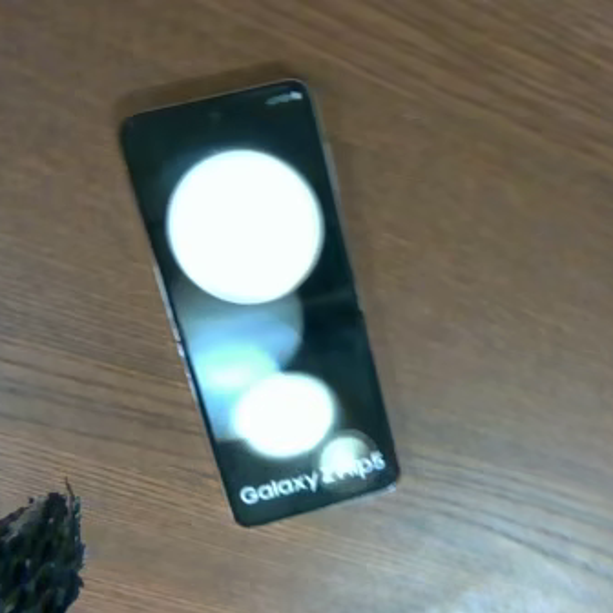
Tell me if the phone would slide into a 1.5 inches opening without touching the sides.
no

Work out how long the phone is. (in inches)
approx. 6.4 inches

